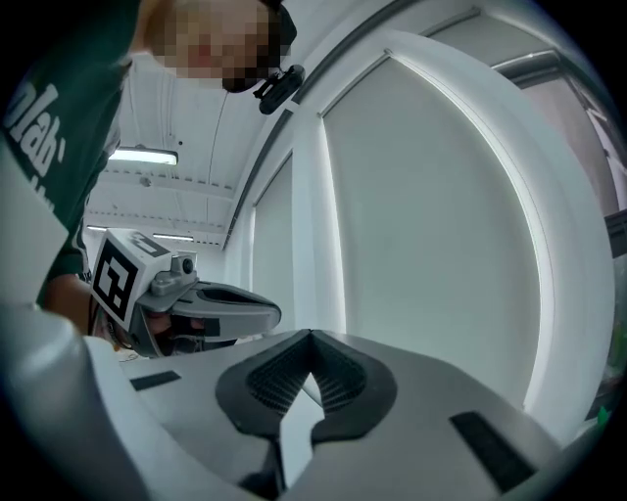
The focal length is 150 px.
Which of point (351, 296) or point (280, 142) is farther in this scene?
point (280, 142)

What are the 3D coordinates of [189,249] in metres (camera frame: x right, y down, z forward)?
(-4.006, -0.157, 3.977)

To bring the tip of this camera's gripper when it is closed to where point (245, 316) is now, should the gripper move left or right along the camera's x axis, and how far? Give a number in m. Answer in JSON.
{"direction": "left", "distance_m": 0.064}

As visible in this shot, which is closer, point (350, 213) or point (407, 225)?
point (407, 225)

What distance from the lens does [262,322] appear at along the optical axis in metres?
0.147

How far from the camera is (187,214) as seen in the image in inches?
101.55

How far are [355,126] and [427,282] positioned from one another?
0.891 m

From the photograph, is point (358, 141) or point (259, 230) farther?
point (259, 230)

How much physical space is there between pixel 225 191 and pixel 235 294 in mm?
2554

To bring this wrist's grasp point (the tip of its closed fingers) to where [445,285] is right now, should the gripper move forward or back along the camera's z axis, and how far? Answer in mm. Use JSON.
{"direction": "forward", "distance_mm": 252}

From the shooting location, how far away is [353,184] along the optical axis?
0.695 m

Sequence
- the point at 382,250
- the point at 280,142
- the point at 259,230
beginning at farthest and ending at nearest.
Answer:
1. the point at 259,230
2. the point at 280,142
3. the point at 382,250

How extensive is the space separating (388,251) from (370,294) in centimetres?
18.6

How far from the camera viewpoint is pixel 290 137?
1154mm

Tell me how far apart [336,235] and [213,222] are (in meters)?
3.484

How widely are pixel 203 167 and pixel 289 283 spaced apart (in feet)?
6.554

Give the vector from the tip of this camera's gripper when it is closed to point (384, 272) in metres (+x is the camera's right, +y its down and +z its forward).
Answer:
(0.282, 0.019, 0.432)

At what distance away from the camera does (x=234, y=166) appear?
1.700 metres

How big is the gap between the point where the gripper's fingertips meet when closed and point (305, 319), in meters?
0.614

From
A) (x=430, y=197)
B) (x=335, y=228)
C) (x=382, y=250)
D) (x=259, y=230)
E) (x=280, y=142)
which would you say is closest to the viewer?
(x=430, y=197)

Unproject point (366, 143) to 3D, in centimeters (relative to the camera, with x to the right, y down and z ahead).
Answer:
(27.2, -56.4, 62.8)

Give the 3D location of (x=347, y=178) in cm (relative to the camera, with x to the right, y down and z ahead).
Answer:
(18.0, -40.2, 73.0)

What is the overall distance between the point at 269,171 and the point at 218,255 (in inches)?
156.10

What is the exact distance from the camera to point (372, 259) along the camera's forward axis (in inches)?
23.11

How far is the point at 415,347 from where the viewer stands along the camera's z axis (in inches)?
15.52

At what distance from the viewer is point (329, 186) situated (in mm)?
802

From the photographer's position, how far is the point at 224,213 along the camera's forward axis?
2.761 meters
